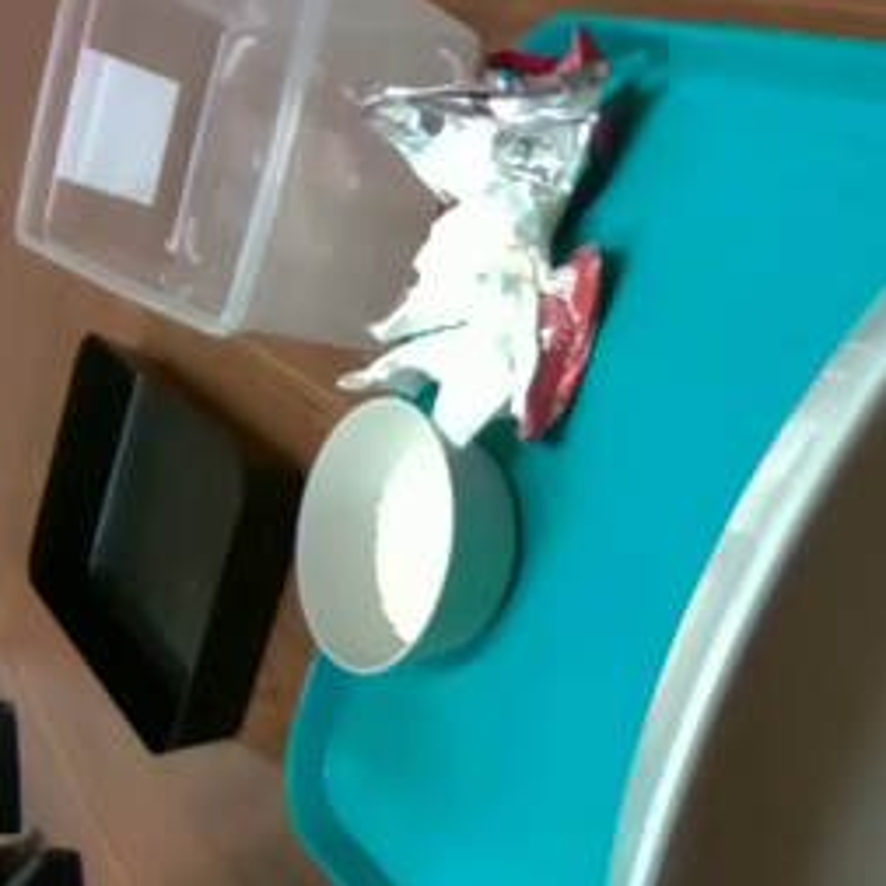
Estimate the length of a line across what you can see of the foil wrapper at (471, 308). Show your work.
Real size ≈ 14.3 cm
Edge pixels: (462, 443), (489, 76)
Size in pixels = √((489 − 462)² + (443 − 76)²) = 368 px
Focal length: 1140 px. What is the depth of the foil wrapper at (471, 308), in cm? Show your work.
Distance from the camera = focal length × real size ÷ size in pixels = 1140 × 14.3 ÷ 368 = 44.3 cm
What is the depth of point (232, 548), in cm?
60.2
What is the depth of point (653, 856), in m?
0.09
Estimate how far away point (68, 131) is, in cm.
69.8
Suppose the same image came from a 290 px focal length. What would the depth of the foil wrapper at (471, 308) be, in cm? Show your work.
Distance from the camera = focal length × real size ÷ size in pixels = 290 × 14.3 ÷ 368 = 11.3 cm
